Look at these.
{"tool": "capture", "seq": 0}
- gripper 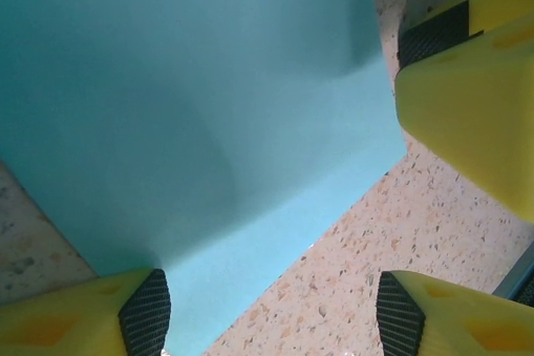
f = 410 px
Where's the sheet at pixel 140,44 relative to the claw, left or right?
Left.
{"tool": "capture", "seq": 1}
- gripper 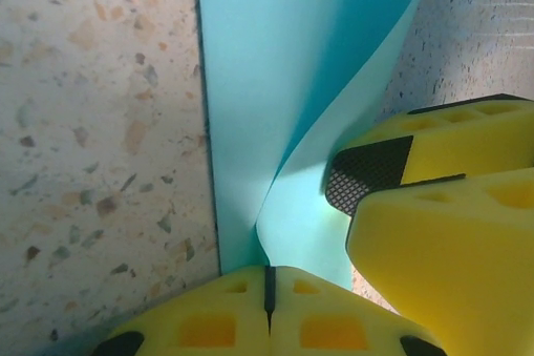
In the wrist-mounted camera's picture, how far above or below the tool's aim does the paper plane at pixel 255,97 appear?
42 millimeters up.
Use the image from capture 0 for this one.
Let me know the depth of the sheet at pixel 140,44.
77 millimeters.
